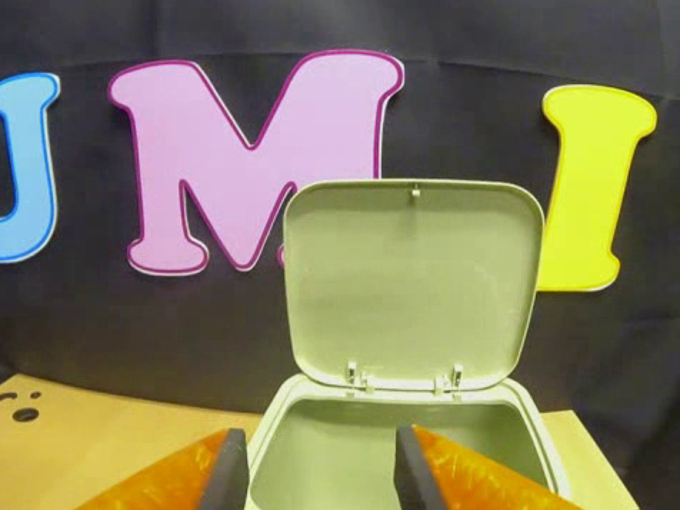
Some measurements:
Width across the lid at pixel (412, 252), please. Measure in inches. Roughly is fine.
8 in
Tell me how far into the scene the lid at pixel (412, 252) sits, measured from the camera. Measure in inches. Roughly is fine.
13 in
